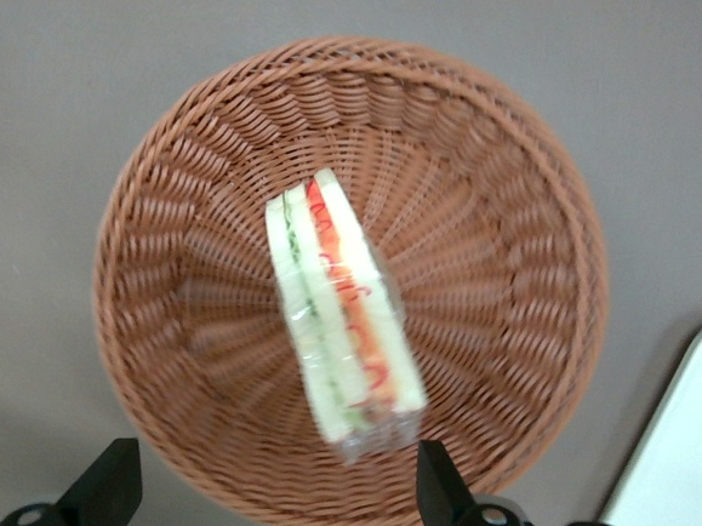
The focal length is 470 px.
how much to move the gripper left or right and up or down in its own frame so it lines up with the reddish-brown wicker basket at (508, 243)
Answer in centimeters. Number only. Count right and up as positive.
[+13.2, +6.4]
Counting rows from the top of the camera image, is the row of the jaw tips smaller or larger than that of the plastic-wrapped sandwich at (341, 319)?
larger
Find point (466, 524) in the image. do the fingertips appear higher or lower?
higher
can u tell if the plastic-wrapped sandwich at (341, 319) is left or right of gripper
right
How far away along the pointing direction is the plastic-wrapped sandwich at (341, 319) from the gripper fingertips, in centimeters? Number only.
6.2
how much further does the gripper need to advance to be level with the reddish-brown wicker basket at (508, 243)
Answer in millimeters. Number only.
141
